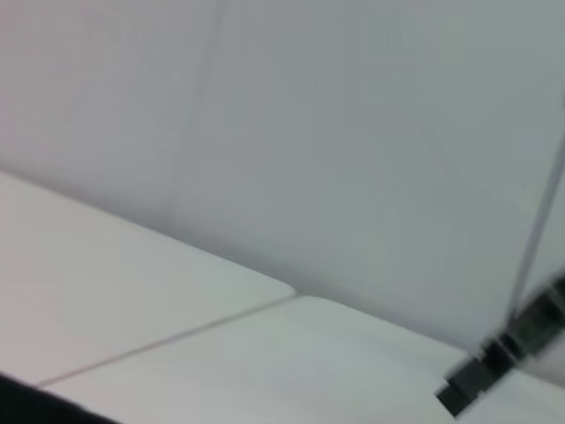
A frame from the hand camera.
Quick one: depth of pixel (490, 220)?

Close to 78.6 cm.

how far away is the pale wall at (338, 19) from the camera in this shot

The pale wall at (338, 19) sits about 81.6 cm away.

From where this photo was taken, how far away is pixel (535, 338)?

49.4 cm from the camera.

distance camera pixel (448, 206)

Maybe 79.9 cm.

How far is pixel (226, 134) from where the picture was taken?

87.3 cm from the camera.

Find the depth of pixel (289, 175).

It's roughly 85.5 cm from the lens.

